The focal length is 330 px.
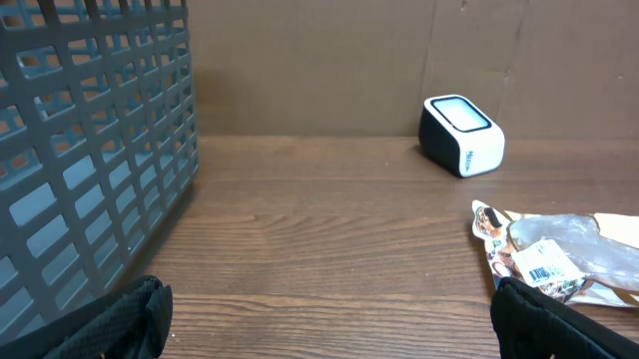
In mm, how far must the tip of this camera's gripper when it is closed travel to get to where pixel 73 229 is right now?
194

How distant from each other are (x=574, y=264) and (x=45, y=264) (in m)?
0.394

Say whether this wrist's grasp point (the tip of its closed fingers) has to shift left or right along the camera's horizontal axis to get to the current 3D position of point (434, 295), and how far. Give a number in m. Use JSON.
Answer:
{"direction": "right", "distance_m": 0.108}

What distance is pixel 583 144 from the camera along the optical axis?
593 millimetres

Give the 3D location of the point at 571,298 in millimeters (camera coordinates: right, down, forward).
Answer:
(219, 103, 280)

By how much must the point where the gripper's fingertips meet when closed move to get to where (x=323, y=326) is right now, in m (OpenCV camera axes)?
(0.004, 0.090, 0.179)

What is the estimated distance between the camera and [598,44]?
529 millimetres

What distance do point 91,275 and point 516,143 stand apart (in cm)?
65.5

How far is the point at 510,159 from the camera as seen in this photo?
1.772ft

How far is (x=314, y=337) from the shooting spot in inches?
10.46

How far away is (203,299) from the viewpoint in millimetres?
298

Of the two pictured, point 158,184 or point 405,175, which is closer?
point 158,184

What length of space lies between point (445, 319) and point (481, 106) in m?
0.444

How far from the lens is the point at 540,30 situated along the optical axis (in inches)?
20.60

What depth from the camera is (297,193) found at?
17.78 inches

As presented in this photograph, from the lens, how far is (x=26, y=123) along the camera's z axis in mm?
168

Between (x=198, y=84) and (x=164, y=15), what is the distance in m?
0.301

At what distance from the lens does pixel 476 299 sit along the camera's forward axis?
11.73 inches

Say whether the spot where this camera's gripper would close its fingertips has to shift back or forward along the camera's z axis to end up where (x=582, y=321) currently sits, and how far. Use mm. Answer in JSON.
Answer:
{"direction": "back", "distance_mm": 28}

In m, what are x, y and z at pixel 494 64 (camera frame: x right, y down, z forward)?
(0.299, -0.200, 0.553)

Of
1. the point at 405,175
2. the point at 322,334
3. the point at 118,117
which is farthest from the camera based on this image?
the point at 405,175

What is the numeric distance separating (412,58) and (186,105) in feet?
1.258

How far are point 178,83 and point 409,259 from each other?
0.312 m

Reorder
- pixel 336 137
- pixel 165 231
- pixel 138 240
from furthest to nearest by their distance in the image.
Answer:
pixel 336 137 > pixel 165 231 > pixel 138 240

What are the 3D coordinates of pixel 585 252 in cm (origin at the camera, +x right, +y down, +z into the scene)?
(24.5, 6.7, 29.6)

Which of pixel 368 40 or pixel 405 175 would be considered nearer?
pixel 405 175

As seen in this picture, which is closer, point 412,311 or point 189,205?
point 412,311
